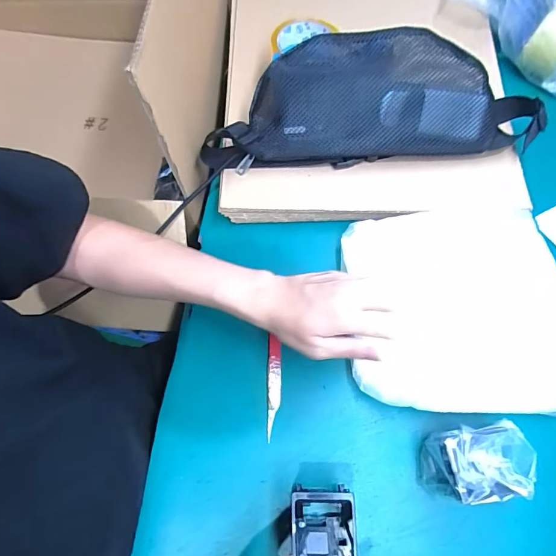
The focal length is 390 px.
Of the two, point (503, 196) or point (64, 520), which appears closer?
point (64, 520)

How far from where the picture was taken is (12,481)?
0.258 m

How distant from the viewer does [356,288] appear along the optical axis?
14.66 inches

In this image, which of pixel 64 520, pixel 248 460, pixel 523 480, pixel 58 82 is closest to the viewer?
pixel 64 520

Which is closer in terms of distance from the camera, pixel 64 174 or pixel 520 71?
pixel 64 174

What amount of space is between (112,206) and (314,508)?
0.437m

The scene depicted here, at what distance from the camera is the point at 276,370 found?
0.444m

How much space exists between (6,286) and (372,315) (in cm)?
32.9

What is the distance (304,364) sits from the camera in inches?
17.47

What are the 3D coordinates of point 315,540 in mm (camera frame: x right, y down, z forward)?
(36, 258, 378)

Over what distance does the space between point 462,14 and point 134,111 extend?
56.3cm

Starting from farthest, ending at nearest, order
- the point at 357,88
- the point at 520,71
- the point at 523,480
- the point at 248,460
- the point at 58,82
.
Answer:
the point at 58,82 > the point at 520,71 > the point at 357,88 > the point at 248,460 > the point at 523,480

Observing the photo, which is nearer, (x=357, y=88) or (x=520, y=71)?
(x=357, y=88)

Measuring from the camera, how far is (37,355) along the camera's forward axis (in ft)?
1.116

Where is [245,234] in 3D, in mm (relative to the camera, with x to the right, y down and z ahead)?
(-44, -57, 524)

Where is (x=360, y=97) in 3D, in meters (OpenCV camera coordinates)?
(0.097, -0.210, 0.471)

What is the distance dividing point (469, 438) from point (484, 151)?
13.65 inches

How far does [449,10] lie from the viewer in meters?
0.596

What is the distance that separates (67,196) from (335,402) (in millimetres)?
335

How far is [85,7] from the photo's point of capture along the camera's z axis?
697 mm

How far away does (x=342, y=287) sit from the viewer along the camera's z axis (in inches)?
14.53

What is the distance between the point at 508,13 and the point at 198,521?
735 mm

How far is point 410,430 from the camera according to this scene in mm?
421
